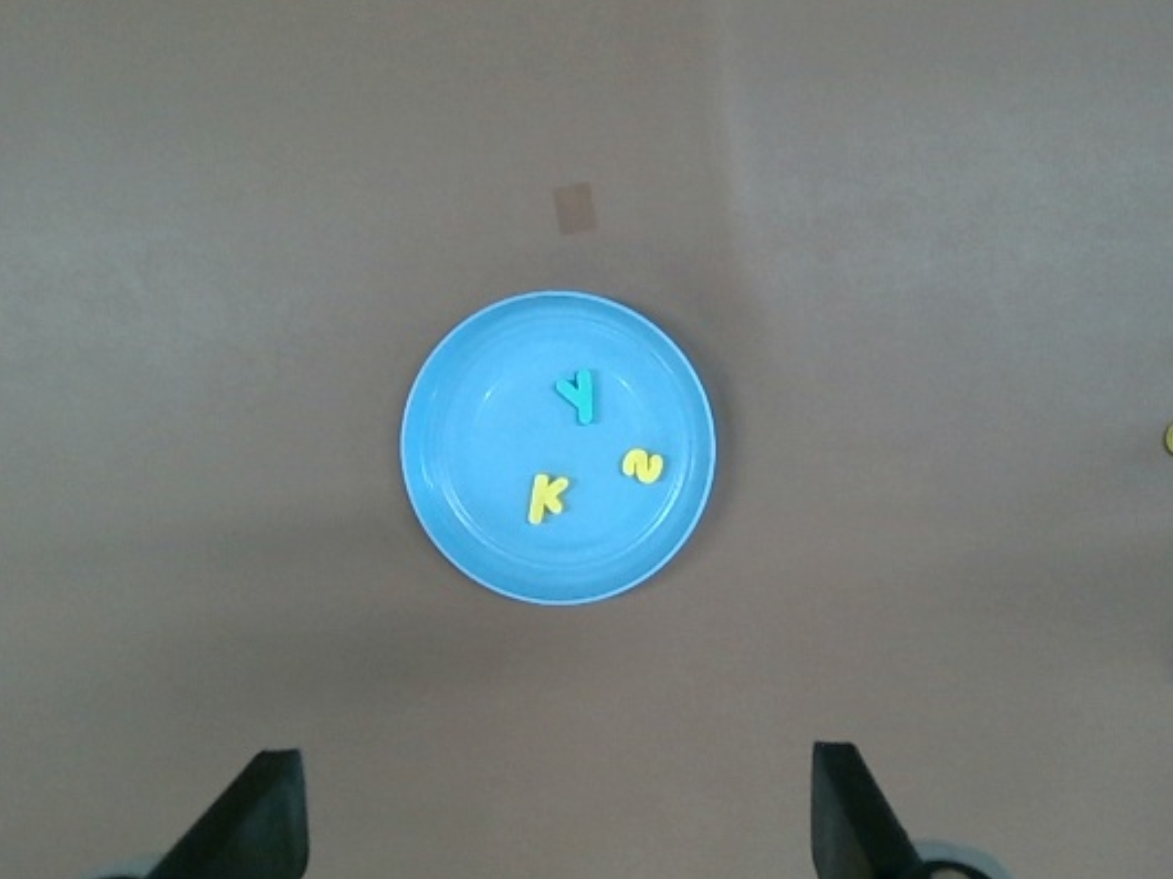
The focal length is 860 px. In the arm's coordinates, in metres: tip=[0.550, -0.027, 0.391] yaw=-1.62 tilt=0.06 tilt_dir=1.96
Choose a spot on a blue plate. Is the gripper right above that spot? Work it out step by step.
Blue plate: at (557, 385)
Where the gripper would land: (631, 467)
Offset right in the image ~ -0.047 m
Offset up in the image ~ 0.054 m
Image right, in the arm's axes = (cos(yaw), sin(yaw)) = (cos(-1.62), sin(-1.62)) = (-0.049, -0.999)
Image up, in the arm's axes = (-sin(yaw), cos(yaw)) = (0.999, -0.049)
Move = offset right * image right + offset up * image up = -0.047 * (-0.049, -0.999) + 0.054 * (0.999, -0.049) = (0.056, 0.044) m
Goal = tip + move = (0.550, -0.027) + (0.056, 0.044) = (0.606, 0.017) m
Length of the move = sqrt(0.056**2 + 0.044**2) = 0.071 m
Lined up (within 0.02 m)? 0.071 >= 0.02, so no
